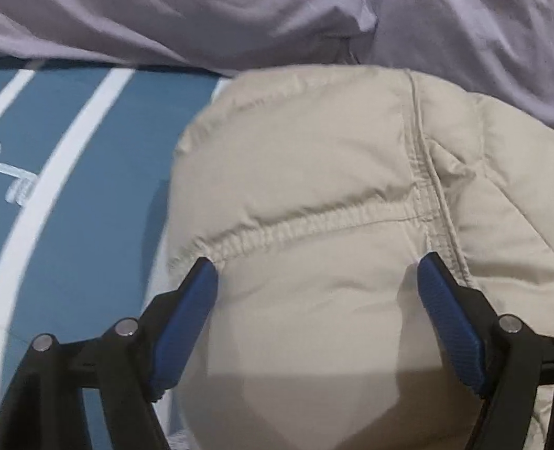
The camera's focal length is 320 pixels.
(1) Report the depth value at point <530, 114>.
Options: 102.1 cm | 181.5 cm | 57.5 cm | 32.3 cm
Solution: 32.3 cm
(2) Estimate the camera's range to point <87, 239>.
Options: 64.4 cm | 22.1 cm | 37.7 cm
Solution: 22.1 cm
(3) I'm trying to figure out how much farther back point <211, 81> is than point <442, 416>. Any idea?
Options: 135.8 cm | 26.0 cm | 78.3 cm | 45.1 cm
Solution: 26.0 cm
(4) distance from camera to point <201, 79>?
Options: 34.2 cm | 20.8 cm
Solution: 34.2 cm
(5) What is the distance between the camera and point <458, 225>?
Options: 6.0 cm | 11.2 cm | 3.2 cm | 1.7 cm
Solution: 11.2 cm
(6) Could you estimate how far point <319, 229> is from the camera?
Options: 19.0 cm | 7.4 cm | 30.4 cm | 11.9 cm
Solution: 11.9 cm
